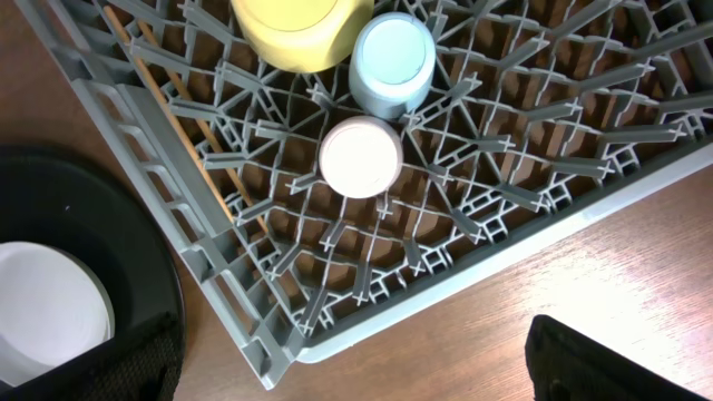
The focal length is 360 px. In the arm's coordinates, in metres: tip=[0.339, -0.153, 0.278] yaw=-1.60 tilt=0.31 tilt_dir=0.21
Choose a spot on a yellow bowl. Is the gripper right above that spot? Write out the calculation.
Yellow bowl: at (301, 32)
Where the gripper would land: (374, 201)
Offset right in the image ≈ -0.055 m
Offset up in the image ≈ 0.136 m
Image right, in the arm's axes = (cos(yaw), sin(yaw)) = (cos(-1.60), sin(-1.60)) = (-0.029, -1.000)
Image up, in the arm's axes = (-sin(yaw), cos(yaw)) = (1.000, -0.029)
Move = offset right · image right + offset up · image up = -0.055 · (-0.029, -1.000) + 0.136 · (1.000, -0.029) = (0.138, 0.051) m
New position = tip + move = (0.339, -0.153) + (0.138, 0.051) = (0.477, -0.102) m
Distance to move = √(0.138² + 0.051²) = 0.147 m
Lined up (within 0.02 m)? 0.147 ≥ 0.02, so no
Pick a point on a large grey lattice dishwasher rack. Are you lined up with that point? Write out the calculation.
Large grey lattice dishwasher rack: at (558, 127)
Where the gripper would land: (374, 201)
Offset right in the image ≈ 0.176 m
Offset up in the image ≈ 0.073 m
Image right, in the arm's axes = (cos(yaw), sin(yaw)) = (cos(-1.60), sin(-1.60)) = (-0.029, -1.000)
Image up, in the arm's axes = (-sin(yaw), cos(yaw)) = (1.000, -0.029)
Move = offset right · image right + offset up · image up = 0.176 · (-0.029, -1.000) + 0.073 · (1.000, -0.029) = (0.068, -0.178) m
New position = tip + move = (0.339, -0.153) + (0.068, -0.178) = (0.407, -0.331) m
Distance to move = √(0.068² + (-0.178)²) = 0.191 m
Lined up (within 0.02 m)? 0.191 ≥ 0.02, so no
